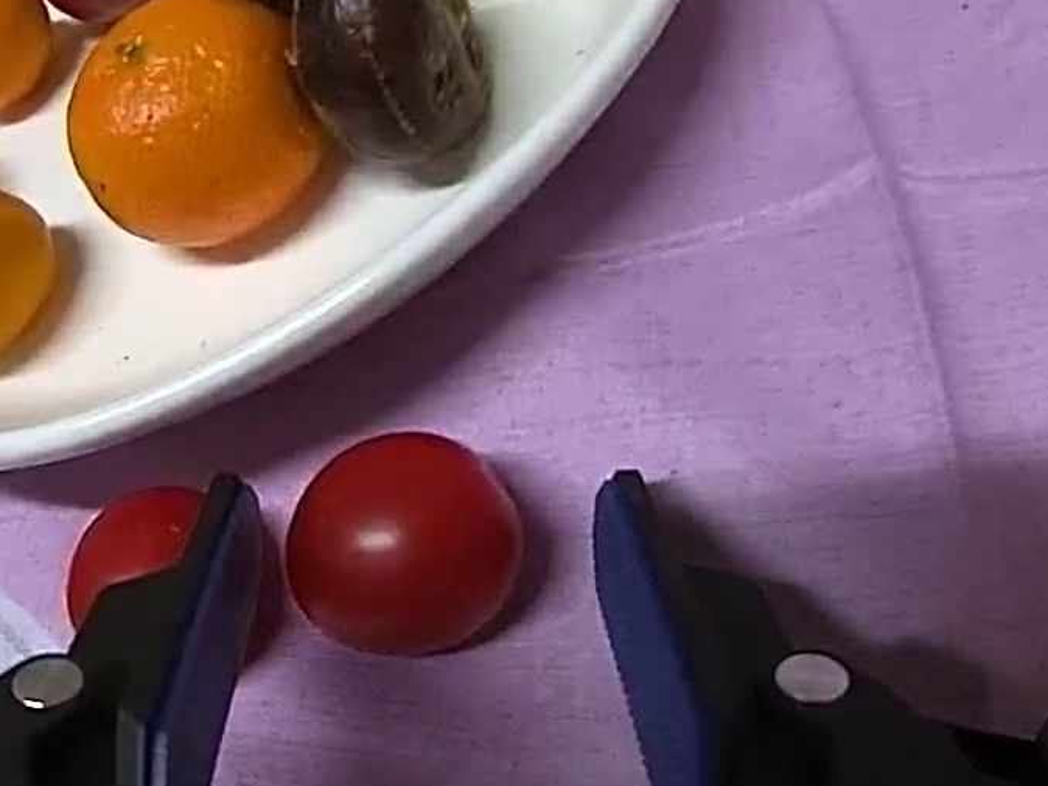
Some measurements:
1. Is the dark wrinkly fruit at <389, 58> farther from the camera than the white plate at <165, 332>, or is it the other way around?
white plate
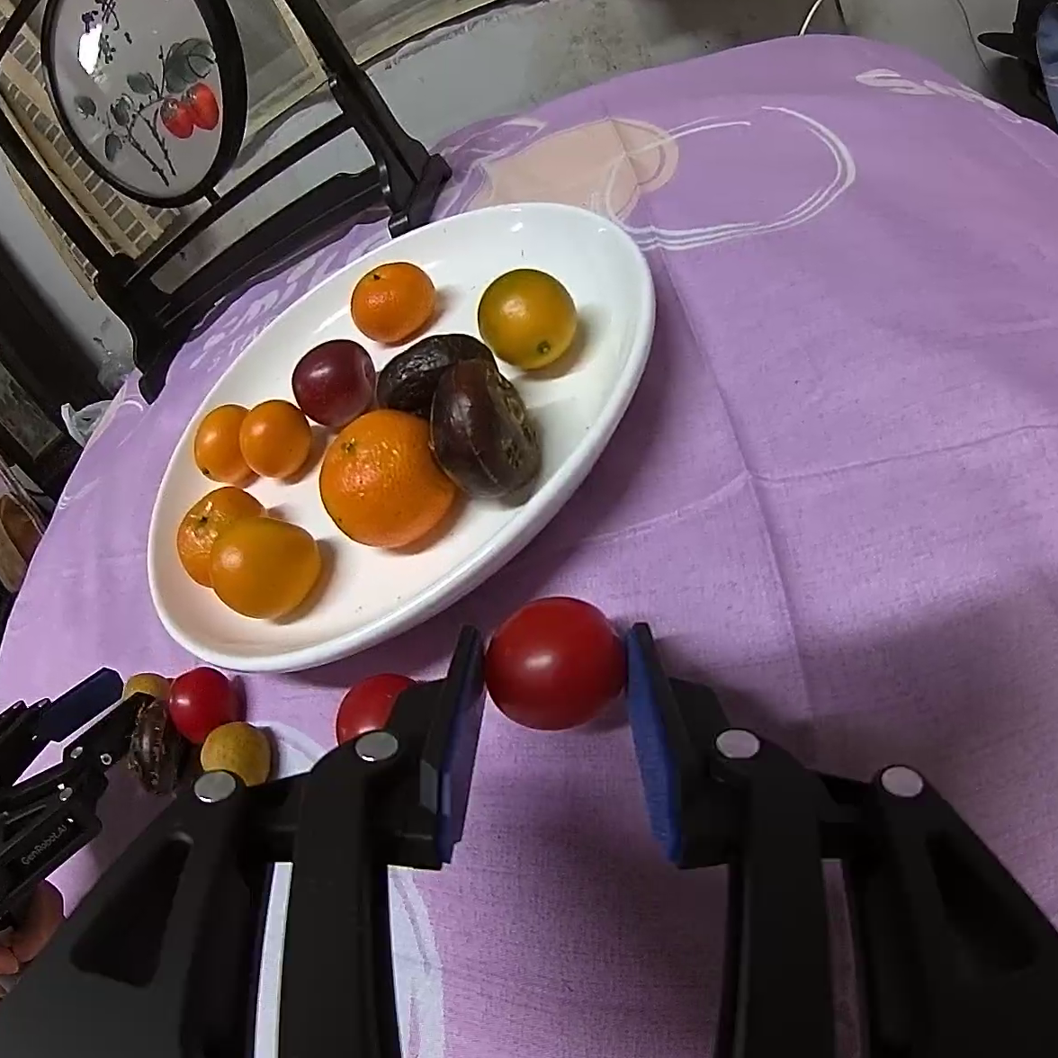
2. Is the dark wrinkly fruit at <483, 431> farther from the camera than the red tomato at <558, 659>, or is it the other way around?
dark wrinkly fruit
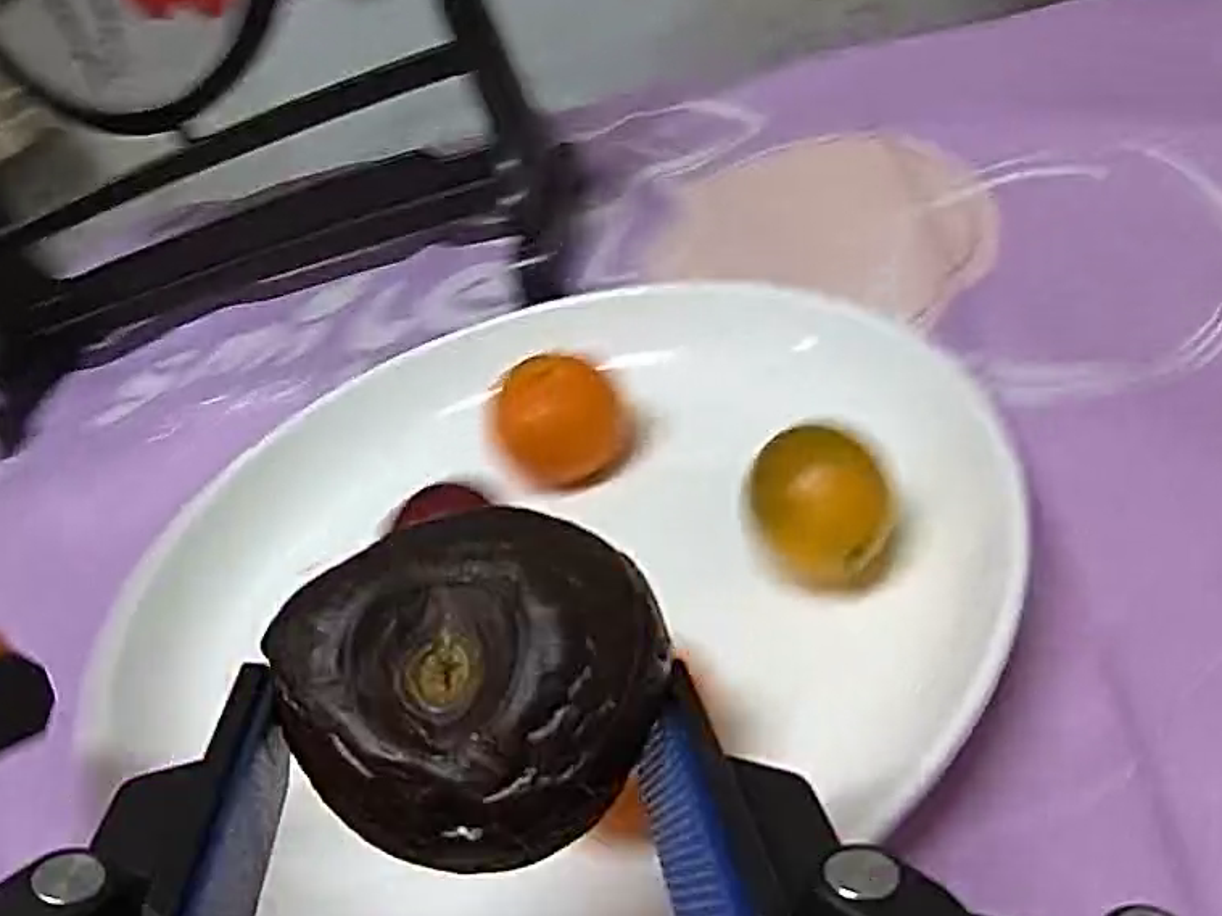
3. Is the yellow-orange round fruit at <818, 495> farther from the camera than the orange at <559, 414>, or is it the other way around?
orange
